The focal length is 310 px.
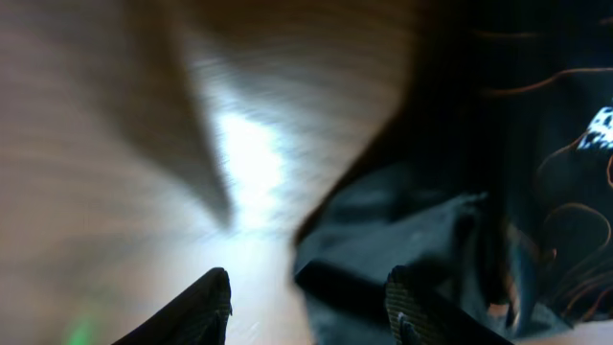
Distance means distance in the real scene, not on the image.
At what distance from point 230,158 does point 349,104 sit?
33mm

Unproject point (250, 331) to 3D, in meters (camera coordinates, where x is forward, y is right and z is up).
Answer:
(0.149, -0.028, -0.076)

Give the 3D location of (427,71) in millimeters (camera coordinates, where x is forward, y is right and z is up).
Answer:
(73, 28, 24)

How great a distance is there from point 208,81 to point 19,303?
4.47 inches

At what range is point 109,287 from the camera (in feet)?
0.365

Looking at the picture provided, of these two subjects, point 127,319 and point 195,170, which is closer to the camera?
point 195,170

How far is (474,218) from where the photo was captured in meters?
0.110

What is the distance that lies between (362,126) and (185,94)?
0.043 m

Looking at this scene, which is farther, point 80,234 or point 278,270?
point 278,270

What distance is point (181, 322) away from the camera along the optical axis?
0.062 m

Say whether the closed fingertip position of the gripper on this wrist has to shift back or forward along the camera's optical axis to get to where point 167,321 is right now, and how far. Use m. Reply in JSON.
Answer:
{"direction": "back", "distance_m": 0.034}

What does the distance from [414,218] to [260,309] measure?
0.078m

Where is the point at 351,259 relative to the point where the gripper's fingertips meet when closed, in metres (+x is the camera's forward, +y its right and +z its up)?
(0.021, 0.017, 0.002)

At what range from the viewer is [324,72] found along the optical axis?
0.070 meters

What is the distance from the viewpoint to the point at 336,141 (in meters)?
0.082

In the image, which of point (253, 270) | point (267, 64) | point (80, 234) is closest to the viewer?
point (267, 64)

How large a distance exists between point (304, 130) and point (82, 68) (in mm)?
48

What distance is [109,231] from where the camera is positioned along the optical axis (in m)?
0.093

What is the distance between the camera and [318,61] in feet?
0.222

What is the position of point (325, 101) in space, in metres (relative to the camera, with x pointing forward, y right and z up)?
(0.074, 0.004, 0.017)

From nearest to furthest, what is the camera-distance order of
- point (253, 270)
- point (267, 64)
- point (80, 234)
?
point (267, 64)
point (80, 234)
point (253, 270)

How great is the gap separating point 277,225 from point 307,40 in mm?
58

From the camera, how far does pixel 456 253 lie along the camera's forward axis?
0.394ft

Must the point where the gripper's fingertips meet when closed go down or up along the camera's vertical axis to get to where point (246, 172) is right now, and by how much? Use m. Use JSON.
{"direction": "up", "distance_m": 0.034}

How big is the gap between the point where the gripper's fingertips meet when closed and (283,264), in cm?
2.2

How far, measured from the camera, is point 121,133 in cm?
7.2

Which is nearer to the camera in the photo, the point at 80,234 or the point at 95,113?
the point at 95,113
